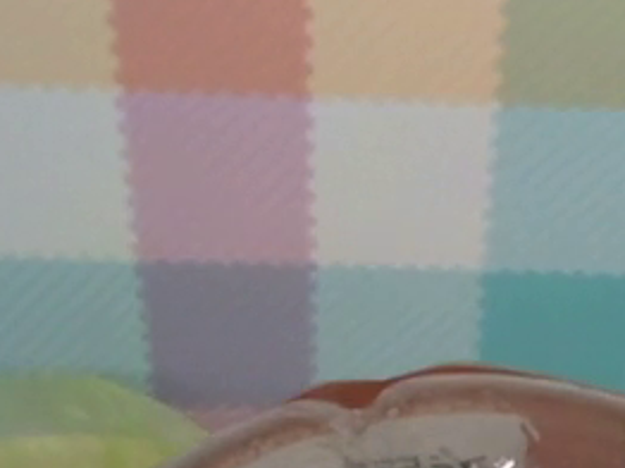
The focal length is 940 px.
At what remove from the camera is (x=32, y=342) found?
515mm

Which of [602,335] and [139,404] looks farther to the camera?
[602,335]

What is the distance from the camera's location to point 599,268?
0.47 m

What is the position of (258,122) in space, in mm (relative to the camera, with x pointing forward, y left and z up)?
(456, 24, 52)

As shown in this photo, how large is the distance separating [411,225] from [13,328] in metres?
0.21

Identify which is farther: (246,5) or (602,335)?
(602,335)

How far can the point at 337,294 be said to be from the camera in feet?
1.60

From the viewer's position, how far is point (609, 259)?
467 mm

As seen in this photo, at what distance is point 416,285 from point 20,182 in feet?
0.65

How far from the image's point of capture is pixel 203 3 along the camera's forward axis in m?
0.44

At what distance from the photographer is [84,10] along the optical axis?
44.3cm

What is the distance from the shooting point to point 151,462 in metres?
0.41

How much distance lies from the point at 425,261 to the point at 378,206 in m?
0.04

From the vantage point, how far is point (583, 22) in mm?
422

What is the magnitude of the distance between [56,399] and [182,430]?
0.180 feet

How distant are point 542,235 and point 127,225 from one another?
8.13 inches

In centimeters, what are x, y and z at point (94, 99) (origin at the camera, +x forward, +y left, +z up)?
(45.8, 9.9, 6.1)

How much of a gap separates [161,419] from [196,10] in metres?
0.18

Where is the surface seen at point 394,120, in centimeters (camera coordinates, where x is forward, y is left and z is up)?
(44.9, -4.0, 5.3)

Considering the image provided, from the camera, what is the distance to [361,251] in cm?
47.8
